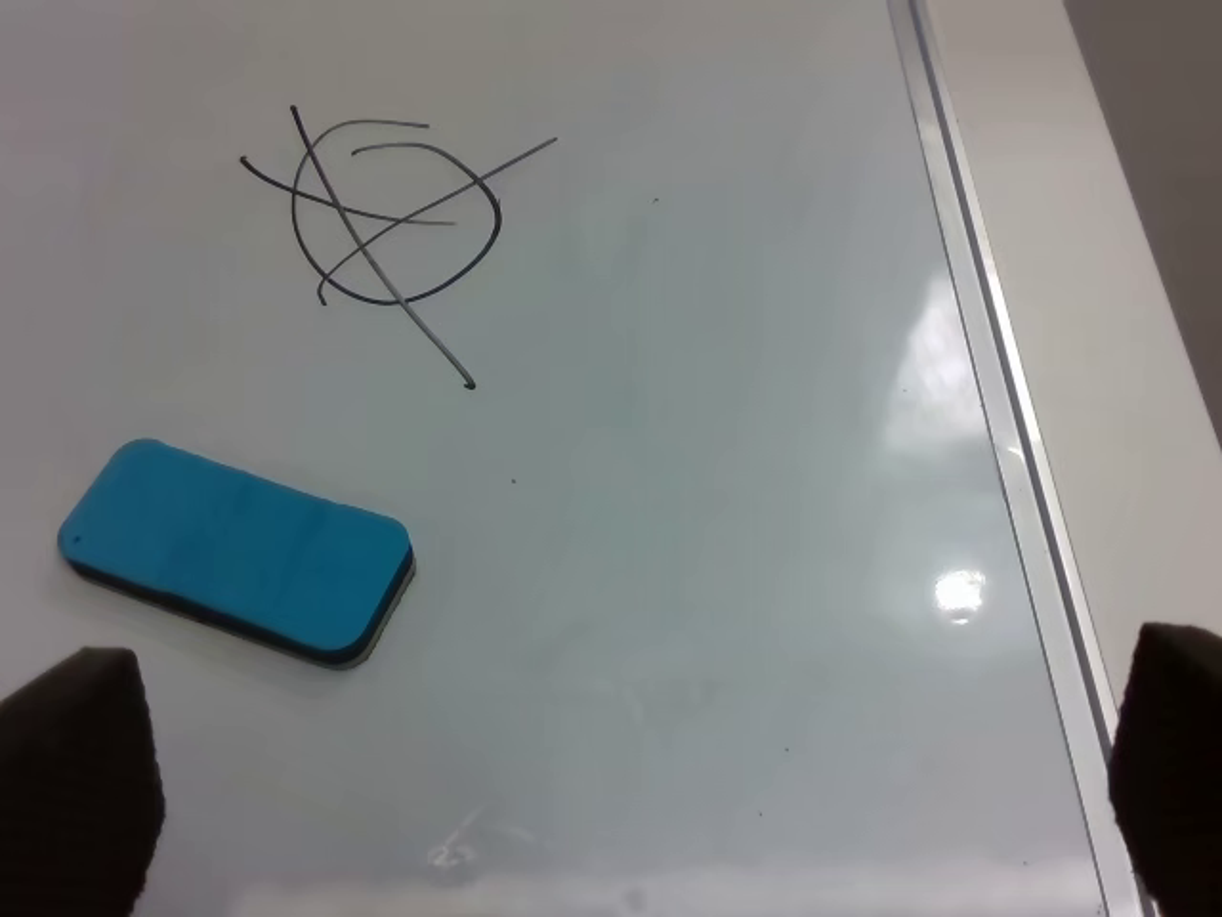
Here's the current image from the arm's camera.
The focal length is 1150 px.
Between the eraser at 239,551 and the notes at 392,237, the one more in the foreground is the eraser.
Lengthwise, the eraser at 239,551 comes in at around 109 millimetres.
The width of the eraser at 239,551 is 51 millimetres.
